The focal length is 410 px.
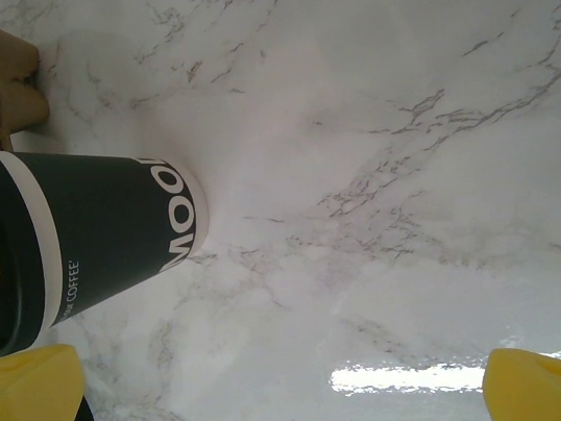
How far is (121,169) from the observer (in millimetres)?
193

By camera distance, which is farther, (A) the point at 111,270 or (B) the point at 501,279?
(A) the point at 111,270

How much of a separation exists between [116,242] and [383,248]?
0.116 metres

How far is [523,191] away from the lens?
145 mm

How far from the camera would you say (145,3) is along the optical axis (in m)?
0.243

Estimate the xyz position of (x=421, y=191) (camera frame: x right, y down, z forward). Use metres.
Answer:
(0.057, -0.008, 0.167)

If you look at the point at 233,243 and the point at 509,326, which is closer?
the point at 509,326

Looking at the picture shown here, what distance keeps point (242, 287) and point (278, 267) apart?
1.20 inches

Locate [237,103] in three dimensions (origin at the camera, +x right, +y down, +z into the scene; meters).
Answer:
(-0.023, -0.056, 0.215)

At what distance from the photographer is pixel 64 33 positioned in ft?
0.981

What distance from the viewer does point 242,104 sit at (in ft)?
0.698

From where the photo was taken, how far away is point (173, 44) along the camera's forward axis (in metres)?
0.235

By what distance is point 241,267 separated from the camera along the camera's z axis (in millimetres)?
231

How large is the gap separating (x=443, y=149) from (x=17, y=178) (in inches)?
6.34

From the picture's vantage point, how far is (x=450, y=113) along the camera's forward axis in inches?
6.12

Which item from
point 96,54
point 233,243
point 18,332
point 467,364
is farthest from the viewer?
point 96,54

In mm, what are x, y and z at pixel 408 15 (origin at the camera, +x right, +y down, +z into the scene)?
(50, -76, 158)

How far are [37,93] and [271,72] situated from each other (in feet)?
0.736

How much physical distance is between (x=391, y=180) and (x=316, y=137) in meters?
0.041

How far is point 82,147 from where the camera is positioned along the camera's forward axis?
1.006ft

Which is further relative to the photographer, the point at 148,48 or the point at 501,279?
the point at 148,48

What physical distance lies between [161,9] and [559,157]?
0.707ft

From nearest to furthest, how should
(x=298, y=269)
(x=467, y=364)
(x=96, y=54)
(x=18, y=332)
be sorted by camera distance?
(x=18, y=332)
(x=467, y=364)
(x=298, y=269)
(x=96, y=54)
